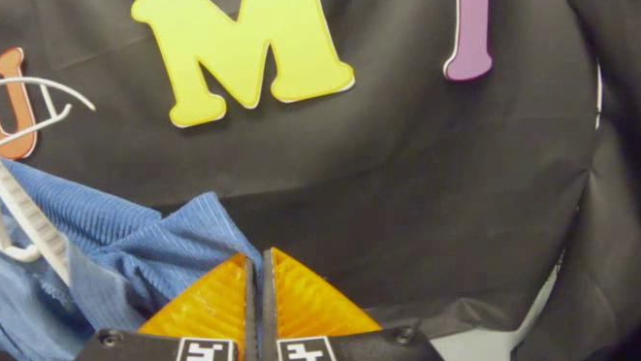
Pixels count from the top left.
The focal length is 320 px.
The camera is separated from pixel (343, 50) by 48.5 cm.
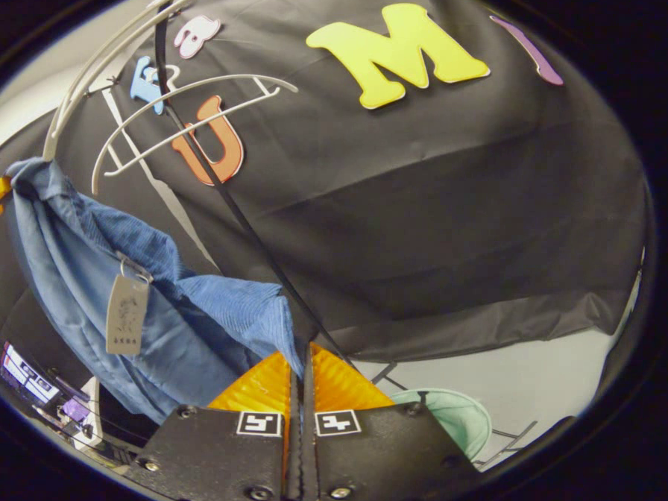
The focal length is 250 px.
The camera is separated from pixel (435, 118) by 40.9 cm.
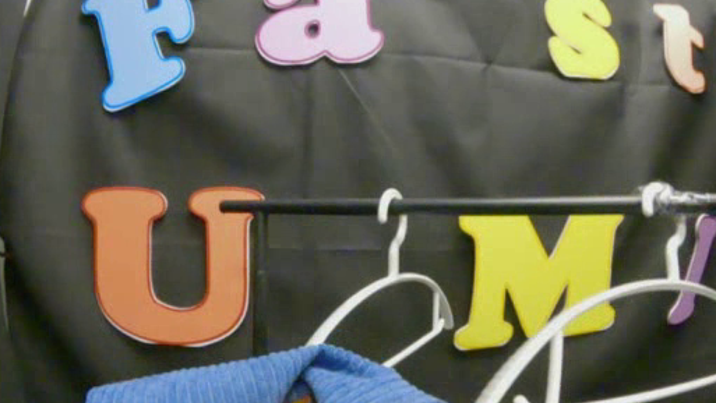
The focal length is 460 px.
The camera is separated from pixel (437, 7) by 74.2 cm.
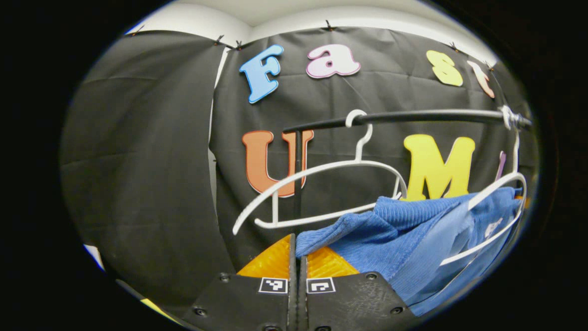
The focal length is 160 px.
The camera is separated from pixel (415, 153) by 38.5 cm.
